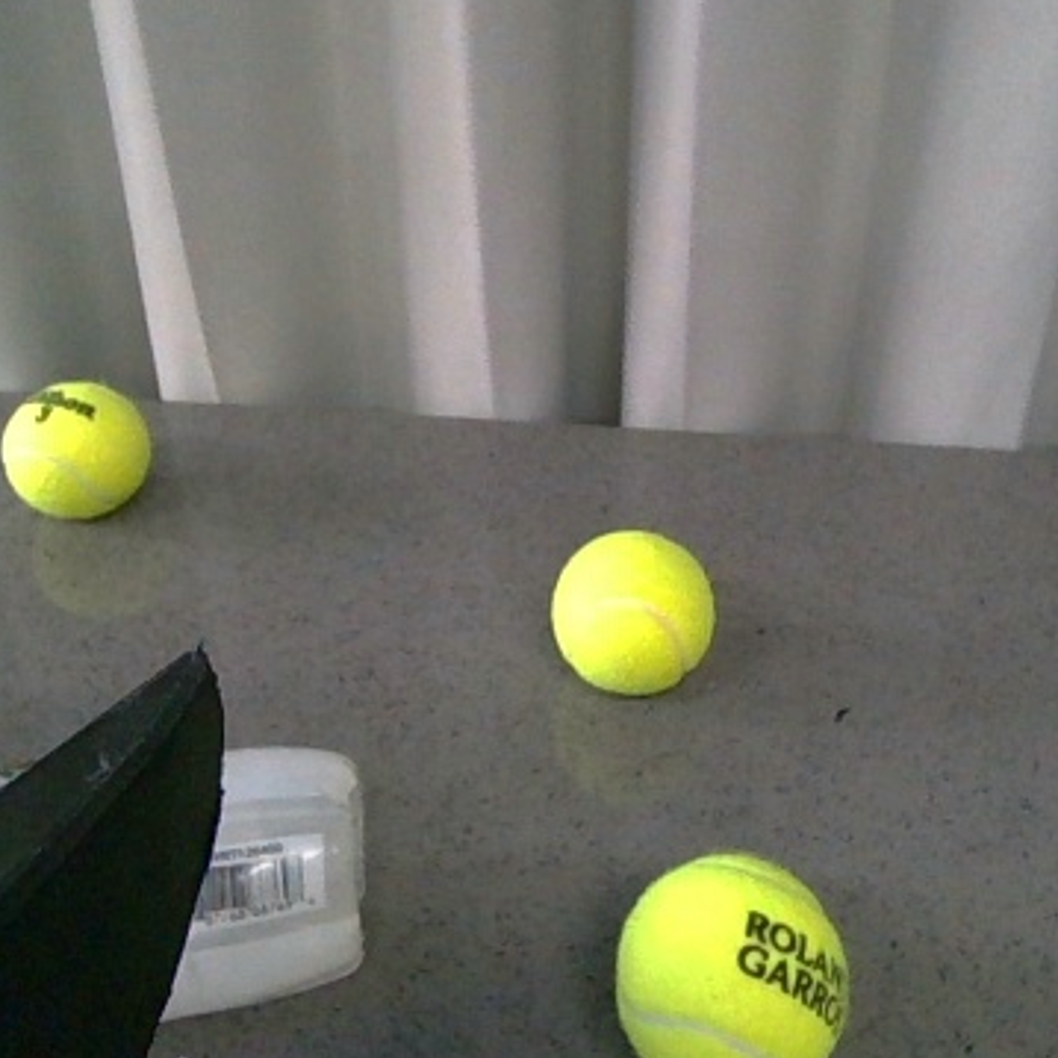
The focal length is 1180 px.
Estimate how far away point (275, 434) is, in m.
0.69
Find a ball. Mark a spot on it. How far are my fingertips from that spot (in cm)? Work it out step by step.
Where the fingertips would meet: at (688, 693), depth ≈ 10.0 cm
Ball: at (729, 962), depth ≈ 31.8 cm
Ahead = object depth − fingertip depth = 31.8 − 10.0 = 21.8 cm
Right of the fingertips ≈ 2.8 cm
Down from the fingertips ≈ 12.3 cm
Distance = √(ahead² + right² + down²) = √(21.8² + 2.8² + 12.3²) = 25.2 cm
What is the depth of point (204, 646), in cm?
52.2
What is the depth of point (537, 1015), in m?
0.37
